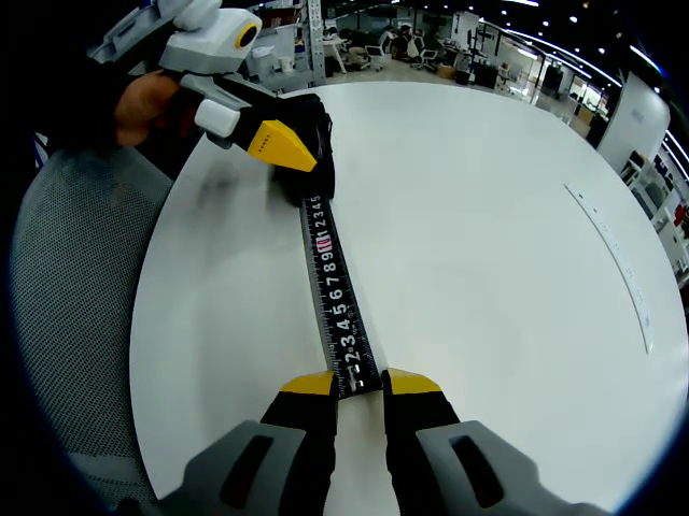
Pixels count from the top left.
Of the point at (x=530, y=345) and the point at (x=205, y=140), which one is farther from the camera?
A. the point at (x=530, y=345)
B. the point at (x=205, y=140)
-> B
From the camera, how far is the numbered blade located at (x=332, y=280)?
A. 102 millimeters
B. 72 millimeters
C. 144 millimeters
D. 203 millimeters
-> C
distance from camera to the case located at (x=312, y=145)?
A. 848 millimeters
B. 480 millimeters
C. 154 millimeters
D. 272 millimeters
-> C
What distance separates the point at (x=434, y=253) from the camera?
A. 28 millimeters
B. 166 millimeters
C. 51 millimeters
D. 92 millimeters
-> B
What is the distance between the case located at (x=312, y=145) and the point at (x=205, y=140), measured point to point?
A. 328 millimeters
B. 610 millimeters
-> A
